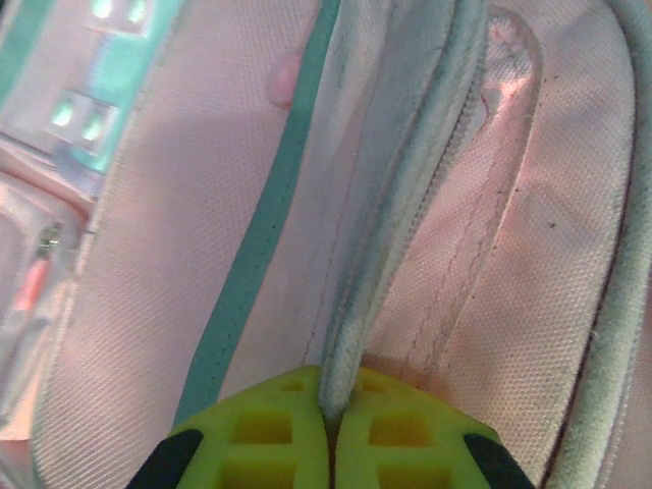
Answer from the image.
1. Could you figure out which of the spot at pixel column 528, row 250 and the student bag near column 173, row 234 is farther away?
student bag near column 173, row 234
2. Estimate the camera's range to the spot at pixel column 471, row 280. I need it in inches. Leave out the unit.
3.6
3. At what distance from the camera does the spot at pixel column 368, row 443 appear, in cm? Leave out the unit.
6.2
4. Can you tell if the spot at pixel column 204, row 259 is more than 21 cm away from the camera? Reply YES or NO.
NO
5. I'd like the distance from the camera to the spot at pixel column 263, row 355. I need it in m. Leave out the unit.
0.112
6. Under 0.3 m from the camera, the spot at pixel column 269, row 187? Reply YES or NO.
YES
